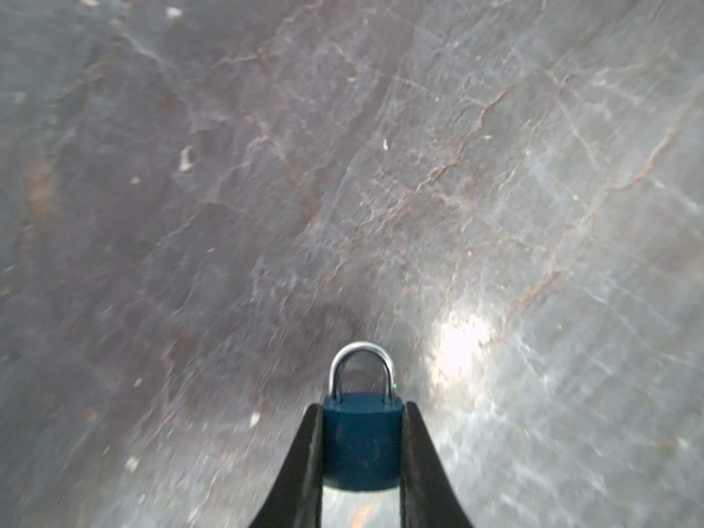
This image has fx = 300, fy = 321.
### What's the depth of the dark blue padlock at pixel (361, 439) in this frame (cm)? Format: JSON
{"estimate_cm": 8.8}

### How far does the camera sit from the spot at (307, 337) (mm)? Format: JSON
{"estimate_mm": 113}

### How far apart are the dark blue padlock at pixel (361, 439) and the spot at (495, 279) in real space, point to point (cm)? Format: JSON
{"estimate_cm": 6.9}

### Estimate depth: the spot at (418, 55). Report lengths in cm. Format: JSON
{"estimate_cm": 10.1}

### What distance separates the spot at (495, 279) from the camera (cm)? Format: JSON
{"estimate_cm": 10.9}

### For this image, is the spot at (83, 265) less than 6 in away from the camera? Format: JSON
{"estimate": true}

